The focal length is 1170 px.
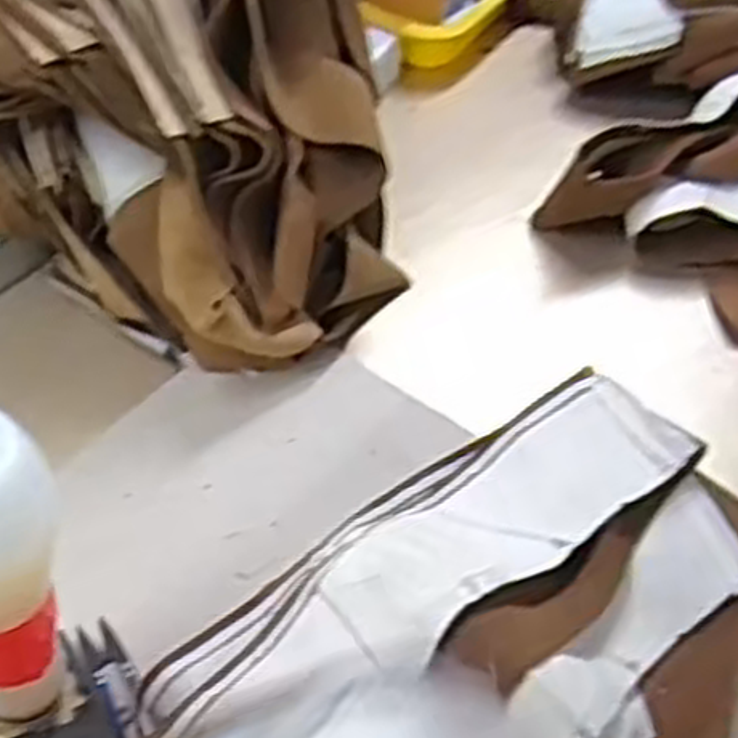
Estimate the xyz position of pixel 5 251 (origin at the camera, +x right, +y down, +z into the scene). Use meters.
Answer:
(-0.241, -0.079, 0.775)

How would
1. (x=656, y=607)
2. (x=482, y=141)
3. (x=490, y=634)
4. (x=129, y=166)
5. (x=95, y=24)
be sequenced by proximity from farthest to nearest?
(x=482, y=141) → (x=129, y=166) → (x=95, y=24) → (x=656, y=607) → (x=490, y=634)

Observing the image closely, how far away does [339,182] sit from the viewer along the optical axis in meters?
0.722

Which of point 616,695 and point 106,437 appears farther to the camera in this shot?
point 106,437

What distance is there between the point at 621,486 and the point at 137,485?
0.879ft

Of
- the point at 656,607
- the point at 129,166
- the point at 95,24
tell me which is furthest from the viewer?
the point at 129,166

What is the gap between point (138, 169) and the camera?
0.737 meters

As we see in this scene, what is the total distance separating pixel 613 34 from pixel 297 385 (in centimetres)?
39.0

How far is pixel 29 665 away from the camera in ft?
1.626

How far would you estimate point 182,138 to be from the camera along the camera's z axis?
0.677m

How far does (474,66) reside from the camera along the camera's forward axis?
0.998 metres

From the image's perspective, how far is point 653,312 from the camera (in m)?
0.793

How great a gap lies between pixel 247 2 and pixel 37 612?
0.399 meters

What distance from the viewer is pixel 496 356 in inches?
31.10

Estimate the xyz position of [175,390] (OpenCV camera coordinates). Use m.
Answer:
(-0.120, 0.013, 0.726)

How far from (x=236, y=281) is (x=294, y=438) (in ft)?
0.323

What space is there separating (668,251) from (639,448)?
23.5 centimetres

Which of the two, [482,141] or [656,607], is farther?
[482,141]

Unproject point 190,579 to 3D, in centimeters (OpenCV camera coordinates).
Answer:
(-9.7, 11.5, 62.8)

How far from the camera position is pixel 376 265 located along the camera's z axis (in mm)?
774

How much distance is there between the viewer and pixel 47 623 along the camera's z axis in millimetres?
496

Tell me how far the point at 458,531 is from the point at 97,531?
206 millimetres

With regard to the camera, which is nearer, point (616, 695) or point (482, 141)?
point (616, 695)
